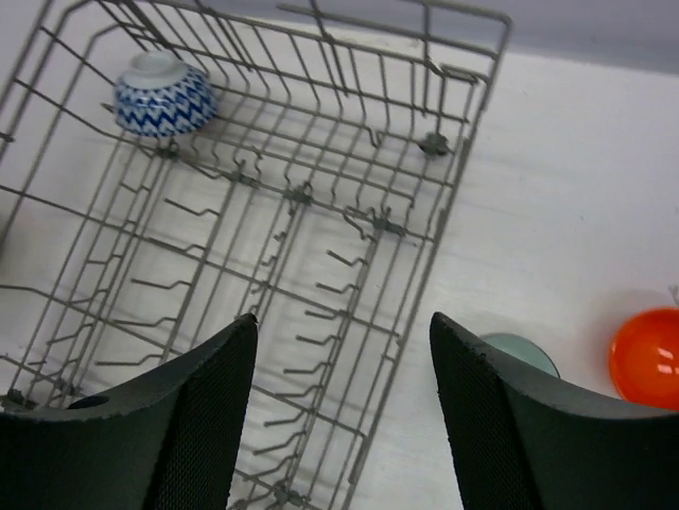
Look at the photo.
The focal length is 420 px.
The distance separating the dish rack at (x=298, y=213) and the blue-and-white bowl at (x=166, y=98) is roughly one hundred eighty-eight millimetres.
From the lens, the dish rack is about four hundred ninety-nine millimetres away.
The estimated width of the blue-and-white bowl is one hundred three millimetres.
